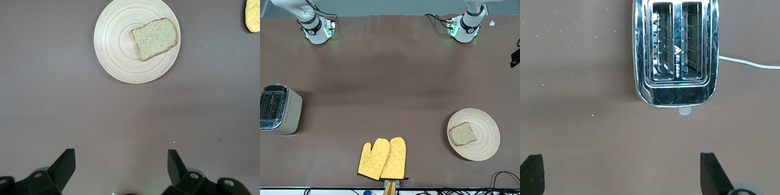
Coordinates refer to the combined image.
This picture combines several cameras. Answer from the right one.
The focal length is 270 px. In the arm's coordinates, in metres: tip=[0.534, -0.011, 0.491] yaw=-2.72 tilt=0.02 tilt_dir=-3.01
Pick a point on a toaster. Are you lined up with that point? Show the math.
Toaster: at (677, 46)
Spot straight below the gripper: (628, 61)
Offset right in the picture ≈ 0.090 m
Offset up in the picture ≈ 0.045 m
Picture right, in the arm's axes = (cos(yaw), sin(yaw)) = (cos(-2.72), sin(-2.72)) = (-0.912, -0.409)
Picture up, in the arm's axes = (-sin(yaw), cos(yaw)) = (0.409, -0.912)
Move = offset right × picture right + offset up × picture up = 0.090 × (-0.912, -0.409) + 0.045 × (0.409, -0.912) = (-0.064, -0.078) m
Target = tip + move = (0.534, -0.011) + (-0.064, -0.078) = (0.470, -0.089) m
Length of the move = √((-0.064)² + (-0.078)²) = 0.101 m
Lined up (within 0.02 m)? 0.101 ≥ 0.02, so no
